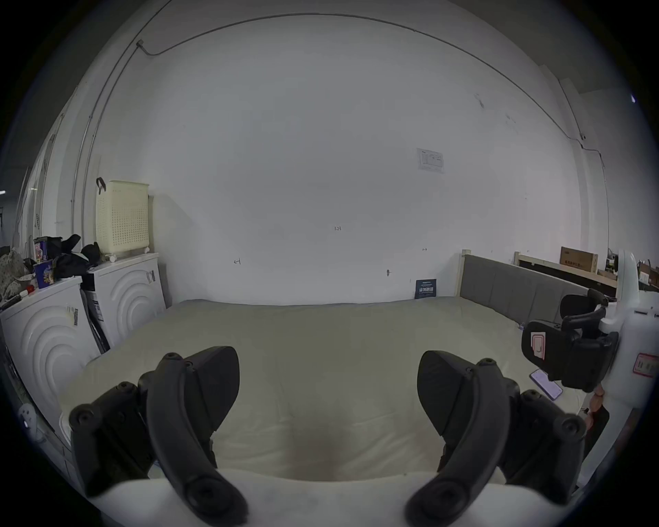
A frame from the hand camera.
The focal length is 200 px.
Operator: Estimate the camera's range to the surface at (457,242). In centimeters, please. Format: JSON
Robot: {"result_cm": 125.2}
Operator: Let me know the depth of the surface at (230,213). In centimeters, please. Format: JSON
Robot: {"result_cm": 110.8}
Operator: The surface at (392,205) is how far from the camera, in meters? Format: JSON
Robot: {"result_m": 1.176}
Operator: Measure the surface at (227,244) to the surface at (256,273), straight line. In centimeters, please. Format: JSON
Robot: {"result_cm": 26.9}
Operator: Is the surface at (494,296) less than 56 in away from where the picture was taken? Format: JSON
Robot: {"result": true}
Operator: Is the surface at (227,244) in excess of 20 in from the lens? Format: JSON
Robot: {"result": true}
